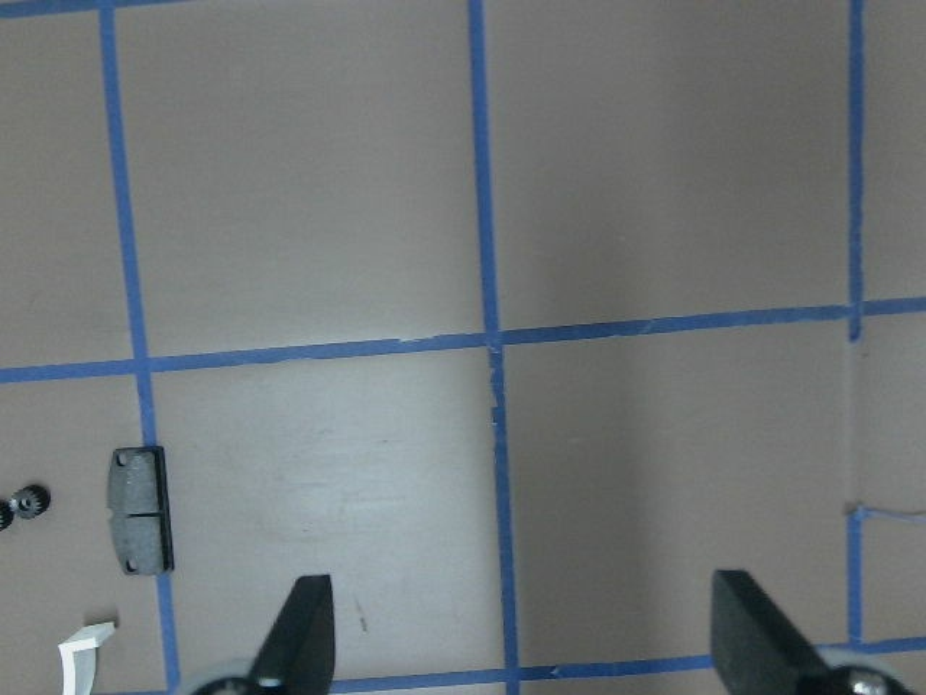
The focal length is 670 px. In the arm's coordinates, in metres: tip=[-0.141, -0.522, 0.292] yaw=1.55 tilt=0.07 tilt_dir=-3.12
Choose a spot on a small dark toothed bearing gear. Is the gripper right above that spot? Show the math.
Small dark toothed bearing gear: pixel (31, 503)
Where the gripper would land: (490, 416)
Offset right in the picture ≈ -0.313 m
Offset up in the picture ≈ -0.054 m
Picture right, in the arm's axes = (cos(yaw), sin(yaw)) = (cos(1.55), sin(1.55)) = (0.021, 1.000)
Picture up, in the arm's axes = (-sin(yaw), cos(yaw)) = (-1.000, 0.021)
Move = offset right * picture right + offset up * picture up = -0.313 * (0.021, 1.000) + (-0.054) * (-1.000, 0.021) = (0.047, -0.314) m
Goal = tip + move = (-0.141, -0.522) + (0.047, -0.314) = (-0.094, -0.836) m
Length of the move = sqrt(0.047^2 + (-0.314)^2) = 0.317 m
Lined up (within 0.02 m)? 0.317 >= 0.02, so no
